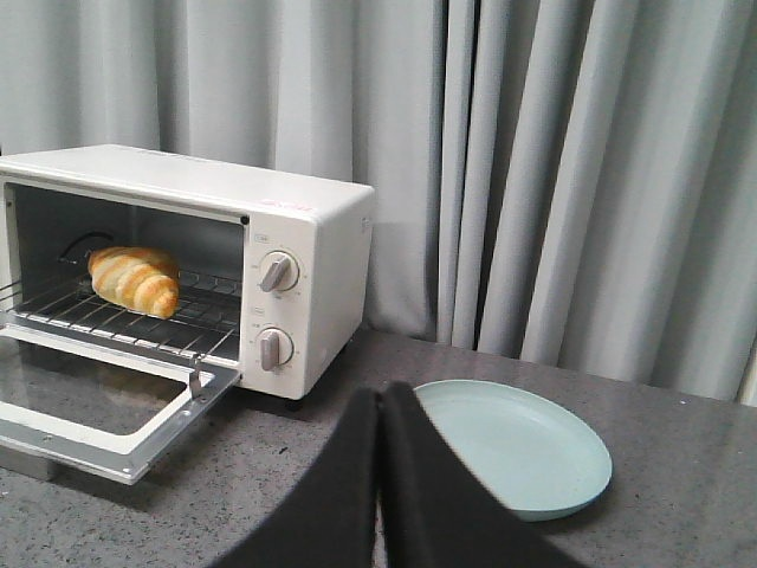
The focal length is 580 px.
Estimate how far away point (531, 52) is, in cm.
70.2
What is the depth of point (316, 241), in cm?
51.8
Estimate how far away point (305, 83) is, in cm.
71.9
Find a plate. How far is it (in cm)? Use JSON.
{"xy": [529, 450], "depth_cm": 56.0}
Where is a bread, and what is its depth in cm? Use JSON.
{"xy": [135, 277], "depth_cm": 57.8}
